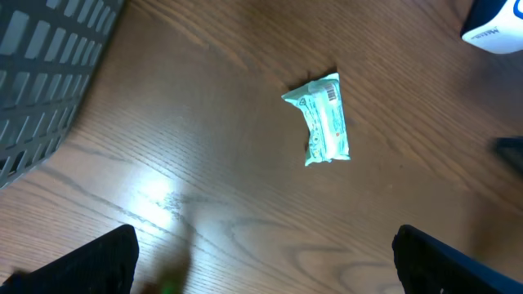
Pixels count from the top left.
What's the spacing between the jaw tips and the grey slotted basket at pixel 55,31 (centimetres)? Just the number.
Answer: 21.4
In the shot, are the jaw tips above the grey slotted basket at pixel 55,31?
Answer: no
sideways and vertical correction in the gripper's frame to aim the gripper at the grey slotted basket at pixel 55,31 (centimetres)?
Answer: 15.1 left, 6.4 up
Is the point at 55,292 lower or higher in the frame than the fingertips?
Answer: lower
